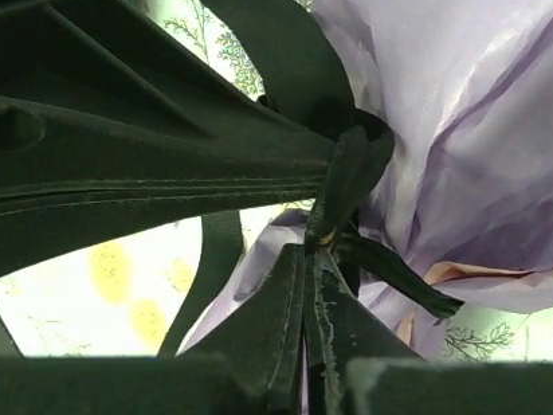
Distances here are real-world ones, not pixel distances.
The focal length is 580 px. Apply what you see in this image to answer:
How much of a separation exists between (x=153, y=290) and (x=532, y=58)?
0.24m

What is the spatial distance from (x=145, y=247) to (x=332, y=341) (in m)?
0.26

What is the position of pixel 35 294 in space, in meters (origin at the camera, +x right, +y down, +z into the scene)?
(-0.157, 0.057, 0.391)

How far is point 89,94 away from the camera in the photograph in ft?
0.45

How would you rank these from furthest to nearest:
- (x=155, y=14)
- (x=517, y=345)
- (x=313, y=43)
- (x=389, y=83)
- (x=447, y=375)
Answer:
1. (x=155, y=14)
2. (x=517, y=345)
3. (x=313, y=43)
4. (x=389, y=83)
5. (x=447, y=375)

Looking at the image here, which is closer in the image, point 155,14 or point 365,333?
point 365,333

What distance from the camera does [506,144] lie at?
0.16 m

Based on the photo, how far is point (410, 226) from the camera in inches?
6.75

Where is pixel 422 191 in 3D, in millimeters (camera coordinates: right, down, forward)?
(43, -5, 168)

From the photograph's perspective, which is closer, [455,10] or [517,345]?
[455,10]

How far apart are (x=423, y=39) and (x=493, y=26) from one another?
2.1cm

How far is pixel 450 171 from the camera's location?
165 millimetres

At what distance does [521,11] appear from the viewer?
5.46 inches

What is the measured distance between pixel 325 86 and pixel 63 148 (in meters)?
0.09

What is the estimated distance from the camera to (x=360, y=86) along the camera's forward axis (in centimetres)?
18.1

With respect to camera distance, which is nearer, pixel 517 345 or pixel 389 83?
pixel 389 83

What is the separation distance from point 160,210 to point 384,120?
7.8 centimetres

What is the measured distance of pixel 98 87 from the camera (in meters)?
0.14

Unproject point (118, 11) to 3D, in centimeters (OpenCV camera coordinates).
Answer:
(-4.1, -5.1, 15.2)

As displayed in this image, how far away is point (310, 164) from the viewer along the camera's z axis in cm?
14.2

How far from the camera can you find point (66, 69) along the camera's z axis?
138 millimetres

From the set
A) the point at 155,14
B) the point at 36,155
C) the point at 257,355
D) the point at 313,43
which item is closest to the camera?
the point at 257,355
